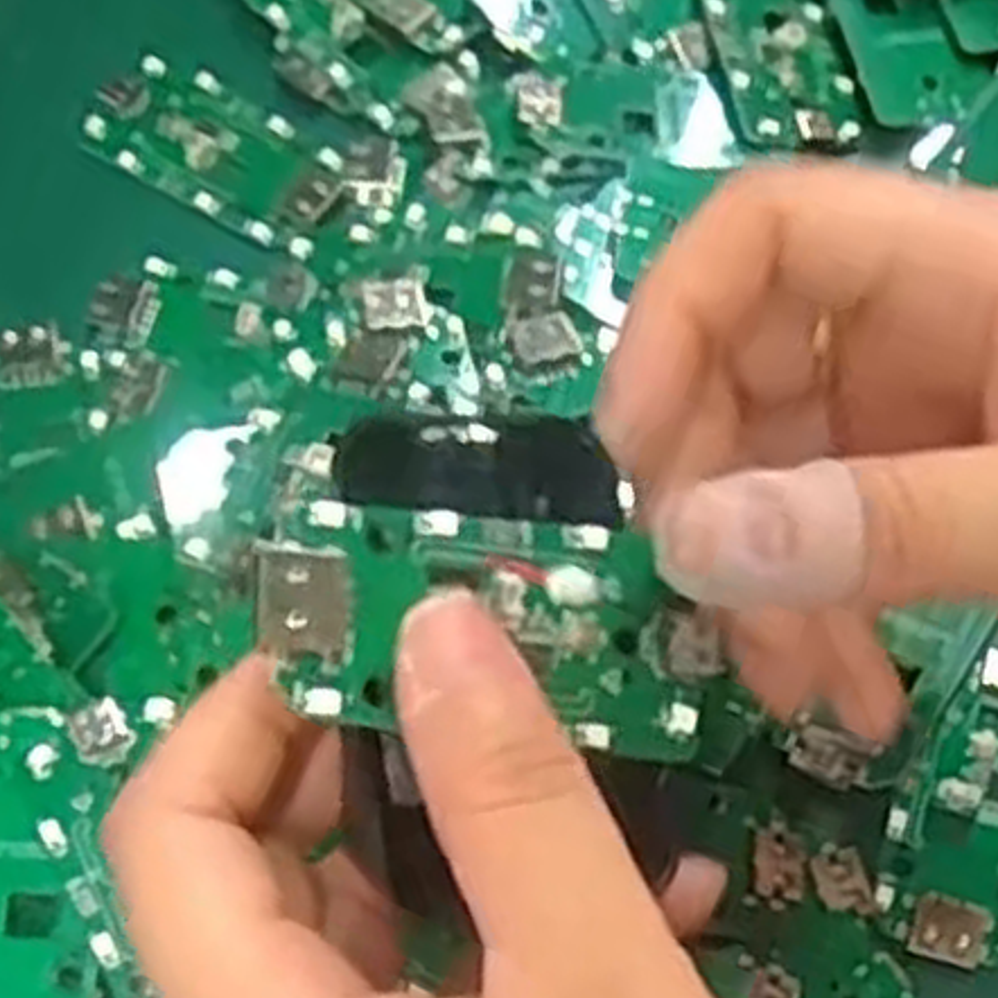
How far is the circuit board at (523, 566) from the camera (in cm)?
22.0
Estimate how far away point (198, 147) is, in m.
0.376
